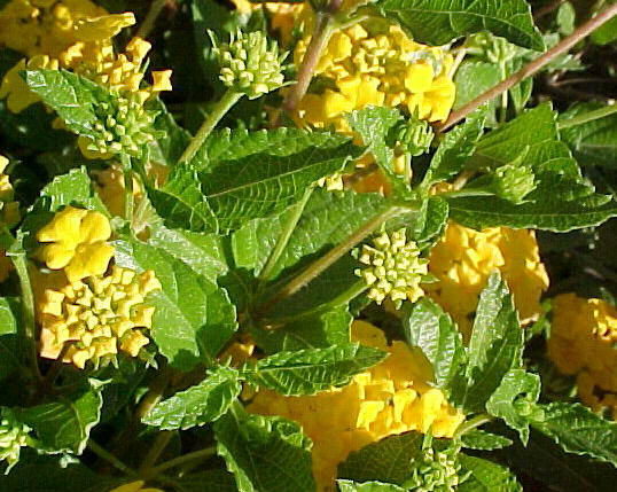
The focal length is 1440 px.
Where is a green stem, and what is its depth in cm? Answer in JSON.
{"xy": [332, 256], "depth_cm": 21.4}
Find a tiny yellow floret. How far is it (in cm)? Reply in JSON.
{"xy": [77, 243], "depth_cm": 19.8}
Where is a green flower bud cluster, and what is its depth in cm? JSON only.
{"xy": [124, 126], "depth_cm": 19.9}
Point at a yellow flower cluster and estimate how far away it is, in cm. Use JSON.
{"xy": [365, 406], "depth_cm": 21.5}
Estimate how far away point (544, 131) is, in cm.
24.2
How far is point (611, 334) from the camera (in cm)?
27.8
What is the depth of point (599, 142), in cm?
28.0
